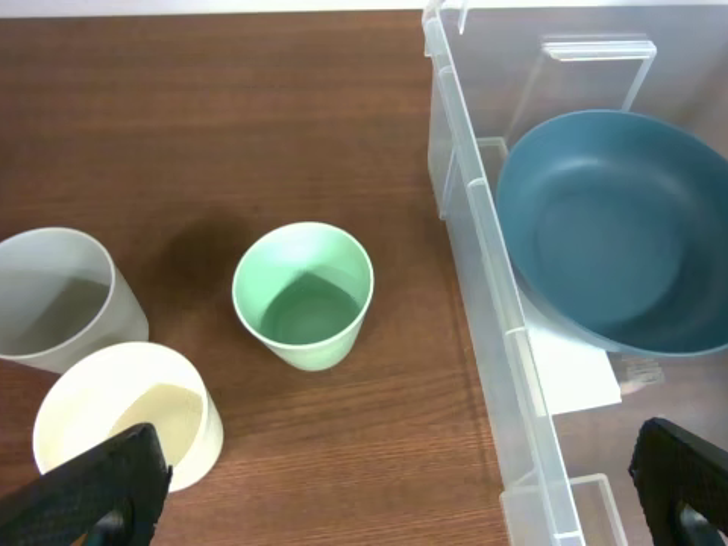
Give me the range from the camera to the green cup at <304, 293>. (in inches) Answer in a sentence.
I'd estimate 13.7 in.
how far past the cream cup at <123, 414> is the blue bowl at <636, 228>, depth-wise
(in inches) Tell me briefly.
Something like 3.4 in.
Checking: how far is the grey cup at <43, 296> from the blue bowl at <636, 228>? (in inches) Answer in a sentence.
It's about 17.0 in.
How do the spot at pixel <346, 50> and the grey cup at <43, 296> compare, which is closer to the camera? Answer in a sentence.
Pretty sure it's the grey cup at <43, 296>.
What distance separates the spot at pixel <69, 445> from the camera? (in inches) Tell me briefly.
Depth: 10.2 in.
